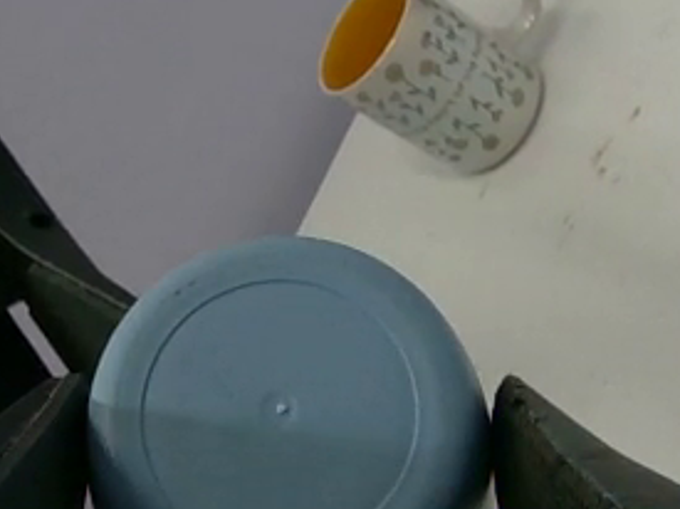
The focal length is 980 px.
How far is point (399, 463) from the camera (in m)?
0.124
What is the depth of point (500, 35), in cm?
65.9
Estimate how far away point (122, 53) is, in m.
0.764
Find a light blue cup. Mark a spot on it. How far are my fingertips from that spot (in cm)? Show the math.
Where the fingertips would meet: at (287, 381), depth ≈ 14.9 cm
Light blue cup: at (290, 465), depth ≈ 12.5 cm
Forward = object depth - fingertip depth = 12.5 - 14.9 = -2.4 cm
Right of the fingertips ≈ 0.1 cm
Down from the fingertips ≈ 0.8 cm
Total distance = sqrt(forward^2 + right^2 + down^2) = sqrt((-2.4)^2 + 0.1^2 + 0.8^2) = 2.5 cm
